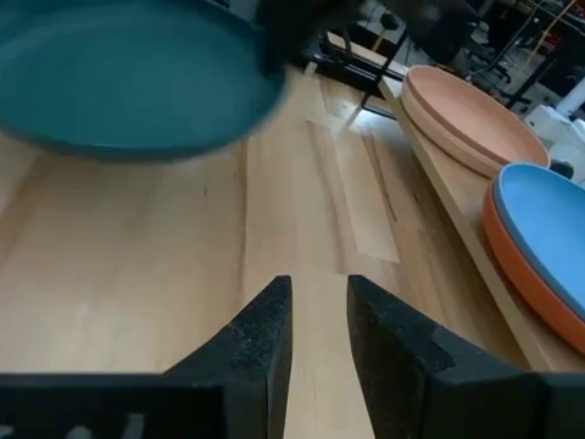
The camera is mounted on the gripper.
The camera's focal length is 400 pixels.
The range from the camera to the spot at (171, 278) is 231 mm.
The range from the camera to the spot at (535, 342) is 254 mm.
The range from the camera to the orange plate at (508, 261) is 269 mm.
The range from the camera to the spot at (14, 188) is 226 mm.
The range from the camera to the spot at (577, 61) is 3729 mm.
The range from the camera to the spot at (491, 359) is 64 mm.
